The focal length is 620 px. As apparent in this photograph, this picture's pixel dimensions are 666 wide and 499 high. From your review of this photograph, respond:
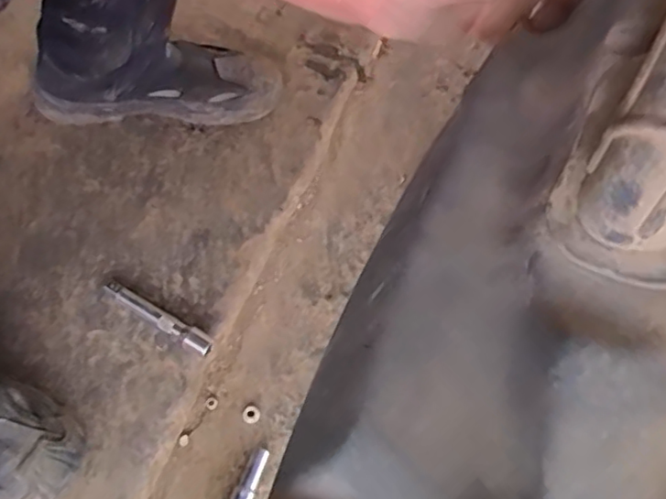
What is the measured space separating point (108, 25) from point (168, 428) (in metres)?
0.39

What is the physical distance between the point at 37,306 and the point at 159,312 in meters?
0.12

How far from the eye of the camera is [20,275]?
61.8 cm

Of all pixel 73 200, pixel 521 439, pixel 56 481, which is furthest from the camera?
pixel 73 200

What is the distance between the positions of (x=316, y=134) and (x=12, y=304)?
0.38 metres

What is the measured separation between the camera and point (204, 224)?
66.1cm

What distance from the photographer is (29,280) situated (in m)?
0.62

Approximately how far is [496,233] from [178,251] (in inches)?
19.78

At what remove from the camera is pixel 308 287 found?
2.175 feet

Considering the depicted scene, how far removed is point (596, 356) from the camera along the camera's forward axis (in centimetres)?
14.3

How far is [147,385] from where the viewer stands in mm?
577

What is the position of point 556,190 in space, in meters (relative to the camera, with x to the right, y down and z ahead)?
(0.060, -0.016, 0.172)

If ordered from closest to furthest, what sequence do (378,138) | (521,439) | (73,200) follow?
(521,439)
(73,200)
(378,138)

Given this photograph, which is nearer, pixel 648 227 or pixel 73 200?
pixel 648 227

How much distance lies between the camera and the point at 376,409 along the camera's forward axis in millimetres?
162

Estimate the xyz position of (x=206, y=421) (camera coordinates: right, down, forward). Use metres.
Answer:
(-0.121, 0.164, 0.586)

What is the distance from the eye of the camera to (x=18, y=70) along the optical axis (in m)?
0.74

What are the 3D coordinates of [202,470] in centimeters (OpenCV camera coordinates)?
(-12.1, 20.5, 56.8)

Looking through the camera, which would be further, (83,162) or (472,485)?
(83,162)

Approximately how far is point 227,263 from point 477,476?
51.5 cm

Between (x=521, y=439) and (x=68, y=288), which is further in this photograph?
(x=68, y=288)

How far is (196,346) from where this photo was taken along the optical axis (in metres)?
0.58

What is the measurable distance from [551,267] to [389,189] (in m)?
0.57
